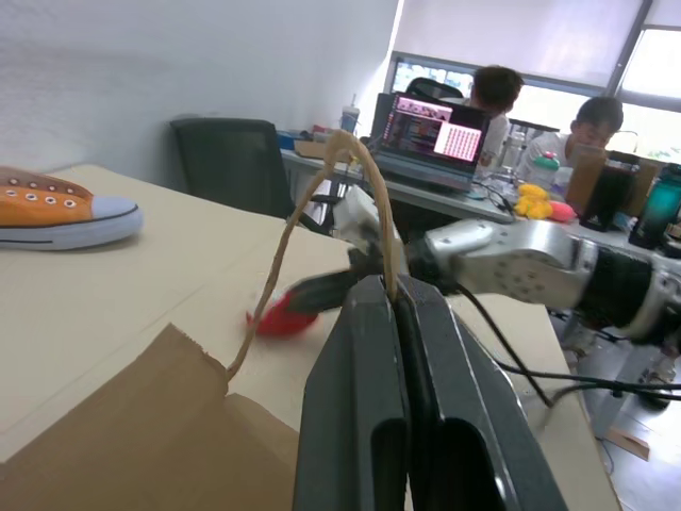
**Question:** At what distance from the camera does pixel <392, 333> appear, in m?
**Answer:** ~0.070 m

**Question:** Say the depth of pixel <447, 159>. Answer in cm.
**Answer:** ~135.6 cm

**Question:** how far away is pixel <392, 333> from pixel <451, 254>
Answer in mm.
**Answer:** ~302 mm

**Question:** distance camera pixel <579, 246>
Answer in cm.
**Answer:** ~34.4 cm

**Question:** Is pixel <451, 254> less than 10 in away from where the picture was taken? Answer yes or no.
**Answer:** no

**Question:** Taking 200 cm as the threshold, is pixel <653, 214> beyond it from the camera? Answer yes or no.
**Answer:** no

